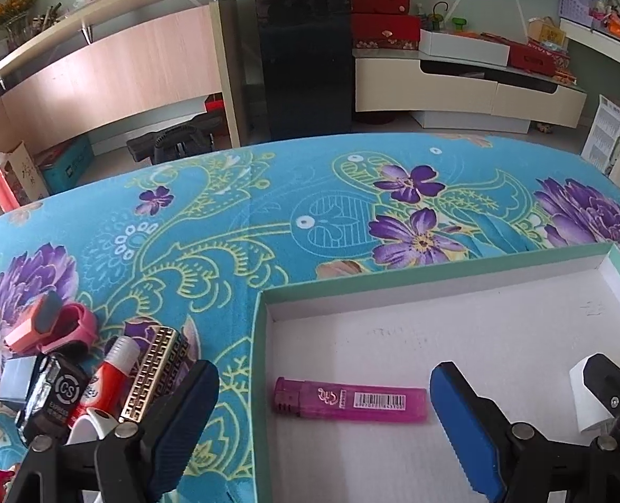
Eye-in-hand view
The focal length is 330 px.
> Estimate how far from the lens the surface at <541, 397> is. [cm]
14.2cm.
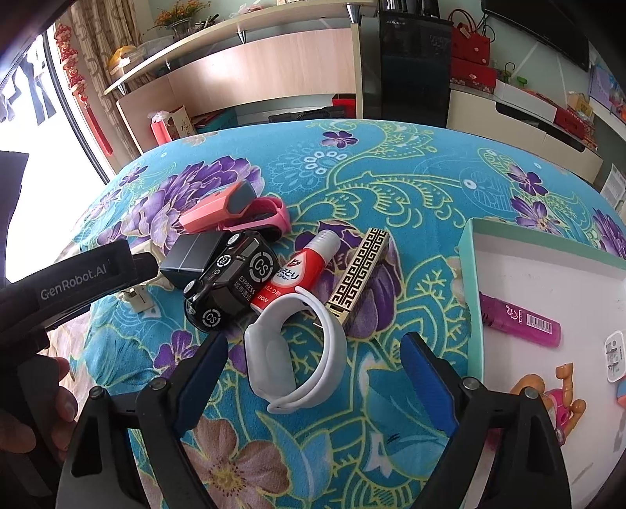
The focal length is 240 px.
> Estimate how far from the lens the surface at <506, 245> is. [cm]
13.8cm.
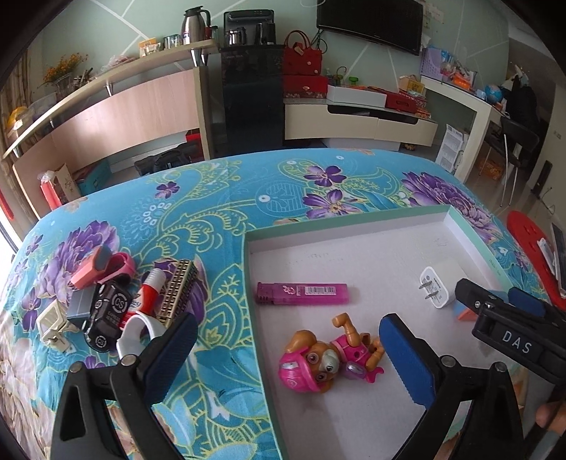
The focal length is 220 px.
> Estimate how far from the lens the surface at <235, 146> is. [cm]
117.8cm.
